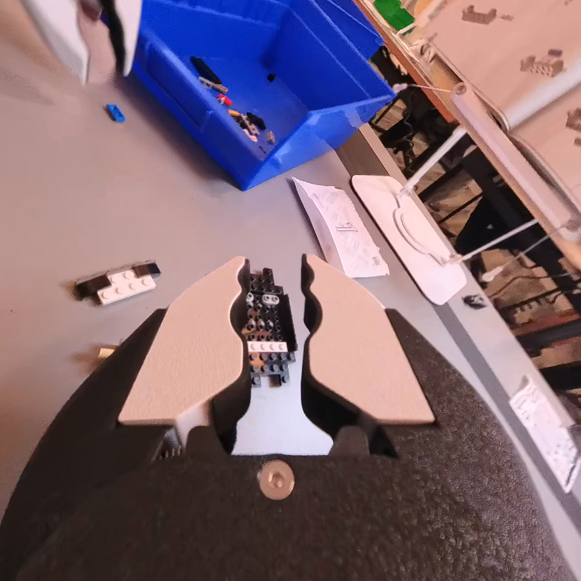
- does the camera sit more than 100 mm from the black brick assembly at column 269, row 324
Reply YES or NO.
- YES
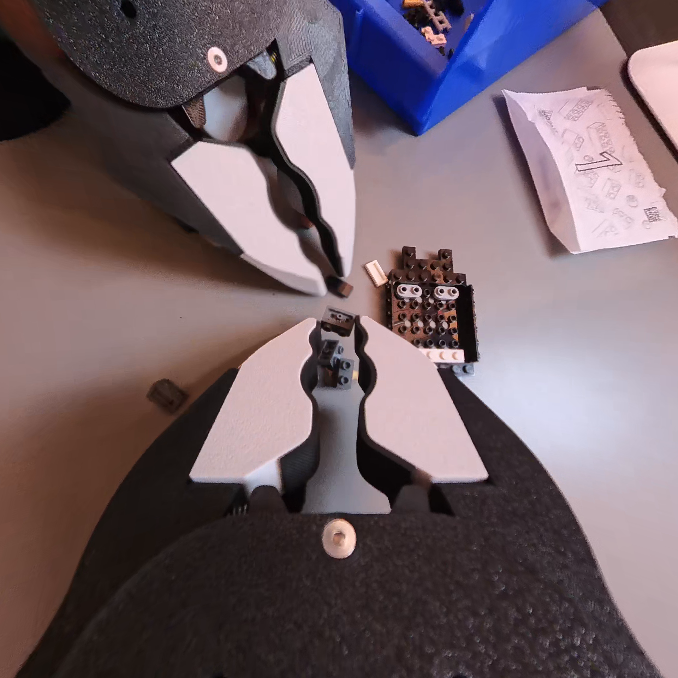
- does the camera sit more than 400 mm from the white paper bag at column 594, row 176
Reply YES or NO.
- NO
